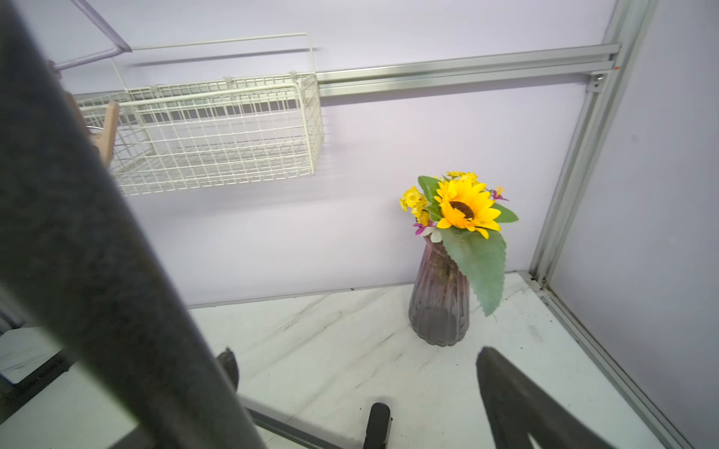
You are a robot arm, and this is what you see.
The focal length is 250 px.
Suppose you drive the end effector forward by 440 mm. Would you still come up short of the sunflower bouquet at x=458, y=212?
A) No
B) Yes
A
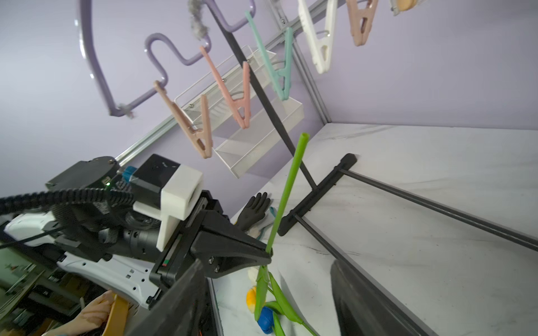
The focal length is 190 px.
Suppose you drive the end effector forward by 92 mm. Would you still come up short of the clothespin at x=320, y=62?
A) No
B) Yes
B
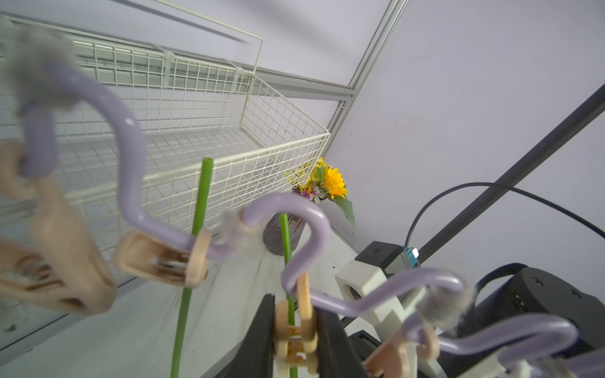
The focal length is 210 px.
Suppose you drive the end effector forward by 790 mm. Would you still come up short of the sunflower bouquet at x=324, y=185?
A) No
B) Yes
A
